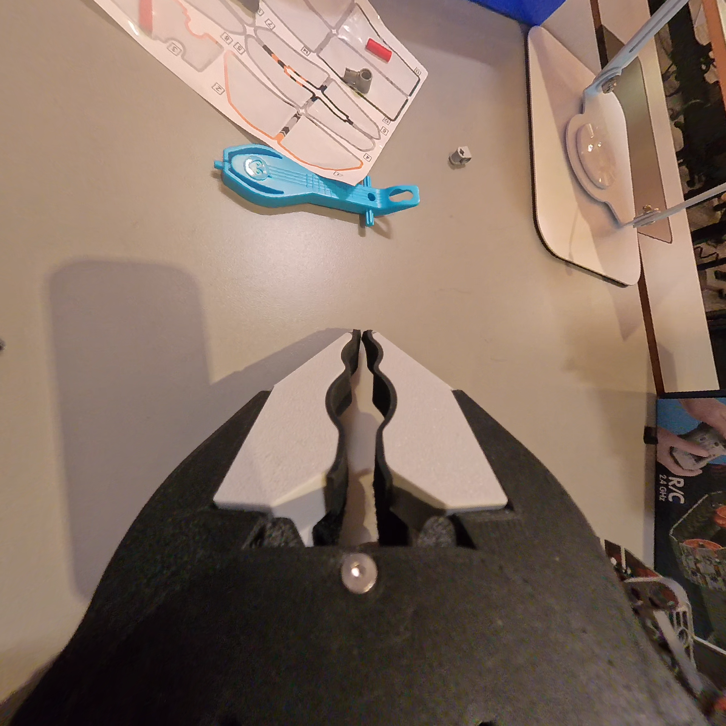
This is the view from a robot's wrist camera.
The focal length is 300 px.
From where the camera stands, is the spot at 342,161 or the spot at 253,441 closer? the spot at 253,441
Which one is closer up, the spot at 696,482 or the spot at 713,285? the spot at 696,482
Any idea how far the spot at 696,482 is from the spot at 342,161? 37.7 cm
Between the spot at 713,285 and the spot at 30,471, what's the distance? 419.7 cm
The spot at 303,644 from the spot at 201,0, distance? 24.2 cm
